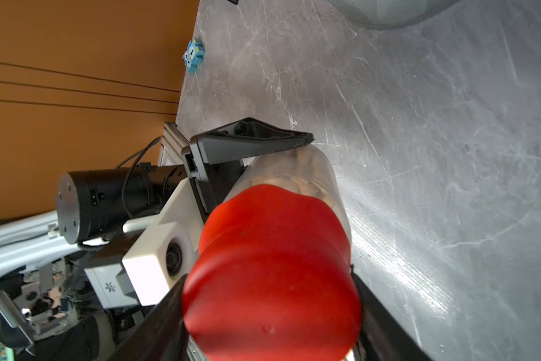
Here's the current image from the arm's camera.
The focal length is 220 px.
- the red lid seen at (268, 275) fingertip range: 32 millimetres.
